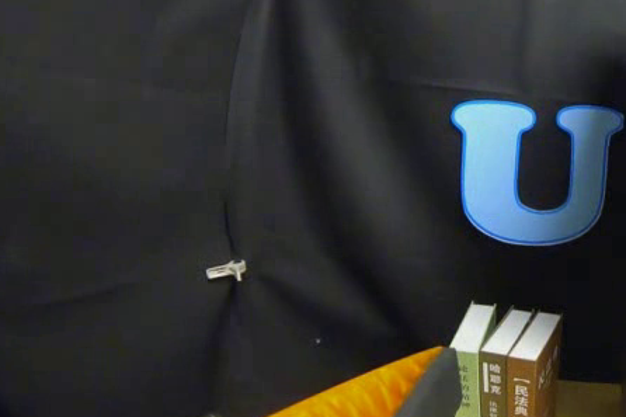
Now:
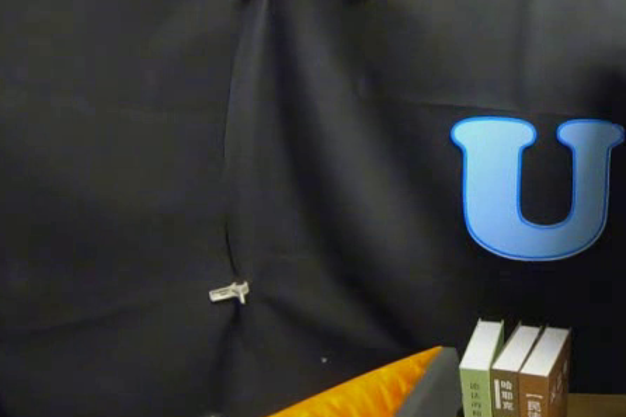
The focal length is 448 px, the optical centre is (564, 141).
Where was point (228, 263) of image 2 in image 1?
[226, 241]
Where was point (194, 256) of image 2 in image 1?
[192, 234]
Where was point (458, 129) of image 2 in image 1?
[458, 112]
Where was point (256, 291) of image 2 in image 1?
[252, 269]
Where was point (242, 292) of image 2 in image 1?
[238, 270]
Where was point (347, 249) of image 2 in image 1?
[344, 229]
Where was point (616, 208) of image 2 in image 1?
[613, 195]
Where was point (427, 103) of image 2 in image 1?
[428, 85]
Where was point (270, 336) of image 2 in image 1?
[264, 315]
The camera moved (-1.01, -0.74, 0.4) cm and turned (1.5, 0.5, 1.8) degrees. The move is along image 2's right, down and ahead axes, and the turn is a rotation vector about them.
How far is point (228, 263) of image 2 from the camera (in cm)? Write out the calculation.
In image 1: (226, 241)
Lens distortion: too large to triangulate
Depth ≈ 67.3 cm
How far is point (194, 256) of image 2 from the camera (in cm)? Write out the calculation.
In image 1: (192, 234)
Lens distortion: too large to triangulate
Depth ≈ 58.4 cm
